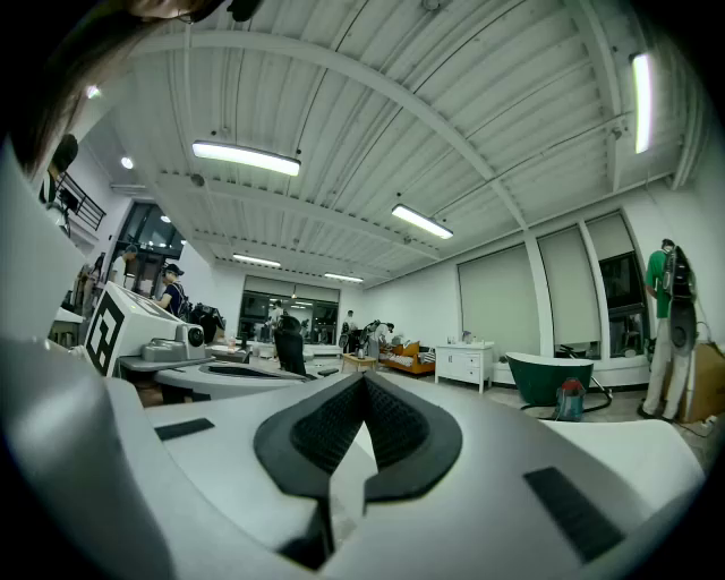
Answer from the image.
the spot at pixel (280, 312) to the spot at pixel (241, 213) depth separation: 2.29 metres.
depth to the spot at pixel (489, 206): 2.20 metres.
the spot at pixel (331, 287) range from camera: 6.11 metres.
